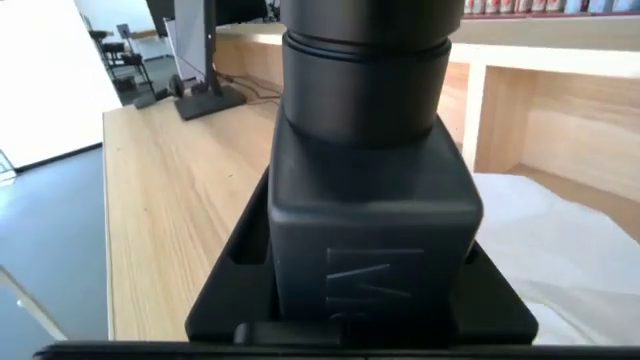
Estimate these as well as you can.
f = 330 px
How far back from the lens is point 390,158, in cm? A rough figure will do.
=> 7 centimetres
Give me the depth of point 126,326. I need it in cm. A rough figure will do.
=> 31 centimetres
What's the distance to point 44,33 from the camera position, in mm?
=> 2702 millimetres
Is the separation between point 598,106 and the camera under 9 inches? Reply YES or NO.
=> NO
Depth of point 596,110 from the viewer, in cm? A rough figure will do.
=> 36 centimetres
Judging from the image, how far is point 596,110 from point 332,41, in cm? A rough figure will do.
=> 43 centimetres
